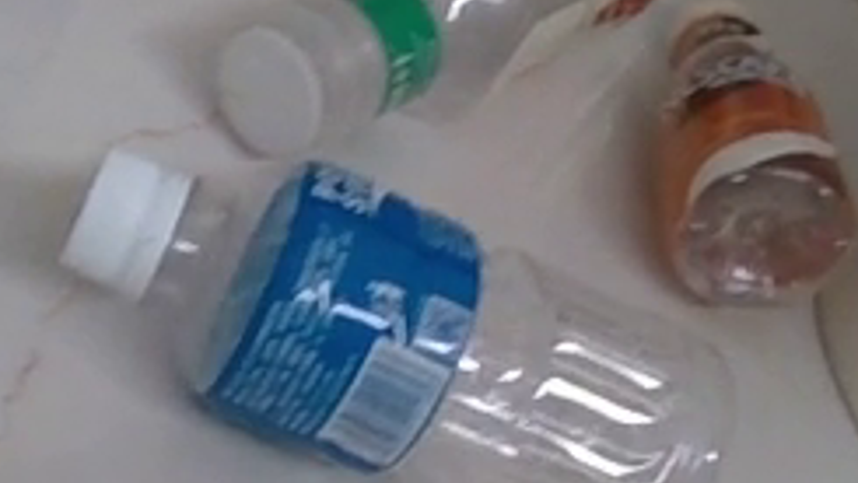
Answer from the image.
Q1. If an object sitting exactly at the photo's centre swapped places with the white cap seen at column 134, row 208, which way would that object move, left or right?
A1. left

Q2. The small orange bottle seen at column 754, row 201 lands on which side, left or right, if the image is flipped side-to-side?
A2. left

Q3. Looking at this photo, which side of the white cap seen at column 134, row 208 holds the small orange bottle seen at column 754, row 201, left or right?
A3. right

